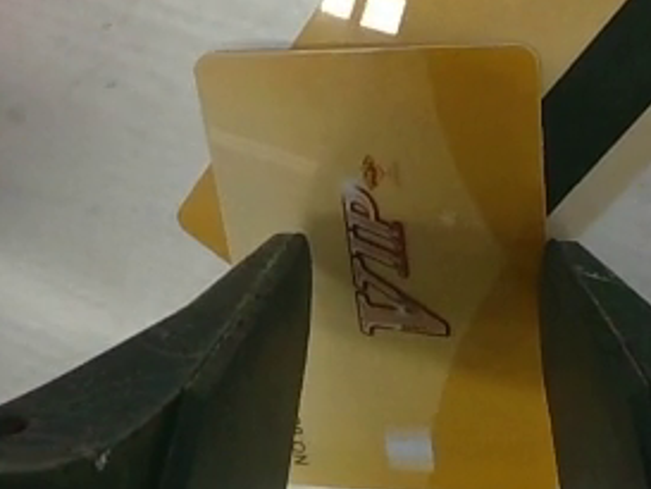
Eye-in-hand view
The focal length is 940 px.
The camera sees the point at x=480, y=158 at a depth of 0.14 metres.
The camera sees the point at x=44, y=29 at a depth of 0.16 metres.
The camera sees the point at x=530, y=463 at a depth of 0.17 metres.
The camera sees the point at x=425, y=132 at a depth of 0.14 metres.
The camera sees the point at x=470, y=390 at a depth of 0.16 metres.
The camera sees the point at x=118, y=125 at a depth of 0.16 metres.
